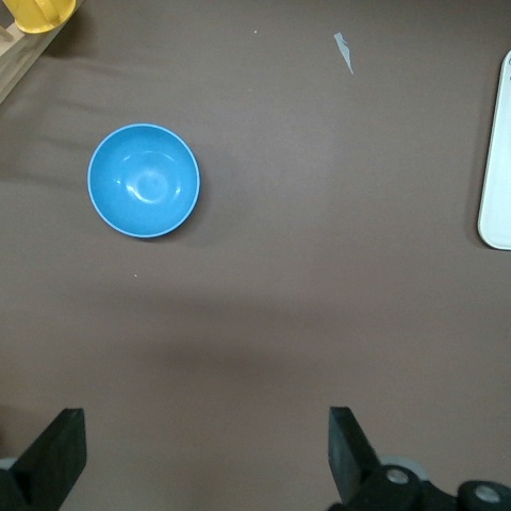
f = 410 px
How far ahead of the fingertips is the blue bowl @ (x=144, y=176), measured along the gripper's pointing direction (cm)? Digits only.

37.8

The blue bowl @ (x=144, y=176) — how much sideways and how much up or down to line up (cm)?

10.6 to the left and 13.7 up

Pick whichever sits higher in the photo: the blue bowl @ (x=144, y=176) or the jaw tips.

the blue bowl @ (x=144, y=176)

